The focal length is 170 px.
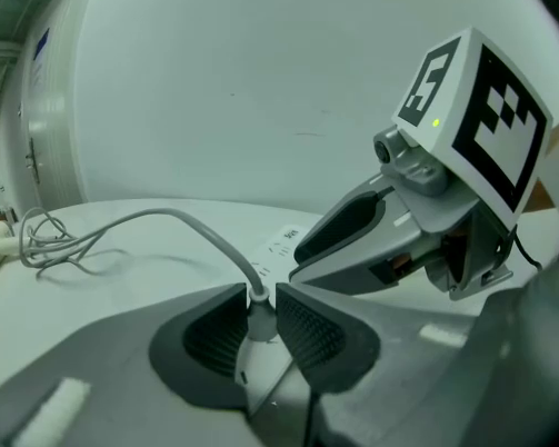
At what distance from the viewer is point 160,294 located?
0.152 meters

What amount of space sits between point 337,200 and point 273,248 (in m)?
0.250

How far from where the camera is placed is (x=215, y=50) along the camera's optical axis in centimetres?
23.6

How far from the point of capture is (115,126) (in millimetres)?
308

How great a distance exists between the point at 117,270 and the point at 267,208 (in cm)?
30.2

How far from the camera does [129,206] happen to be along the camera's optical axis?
13.34 inches

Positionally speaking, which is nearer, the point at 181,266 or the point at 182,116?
the point at 181,266

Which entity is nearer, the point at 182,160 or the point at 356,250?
the point at 356,250

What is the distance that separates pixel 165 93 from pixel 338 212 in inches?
18.27

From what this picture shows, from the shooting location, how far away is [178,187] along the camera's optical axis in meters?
0.393

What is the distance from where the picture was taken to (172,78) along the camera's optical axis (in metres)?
0.261

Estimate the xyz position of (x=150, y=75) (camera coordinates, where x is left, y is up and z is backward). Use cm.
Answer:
(32.1, 37.0, -25.0)

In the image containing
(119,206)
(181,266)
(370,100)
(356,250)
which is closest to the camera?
(356,250)

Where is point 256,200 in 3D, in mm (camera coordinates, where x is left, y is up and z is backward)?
(56, 54, -398)

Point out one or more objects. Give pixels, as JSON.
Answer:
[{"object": "plug", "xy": [259, 327]}]

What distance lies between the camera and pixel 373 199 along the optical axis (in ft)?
0.426

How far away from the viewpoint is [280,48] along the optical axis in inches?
9.36

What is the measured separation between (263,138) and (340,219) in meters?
0.267
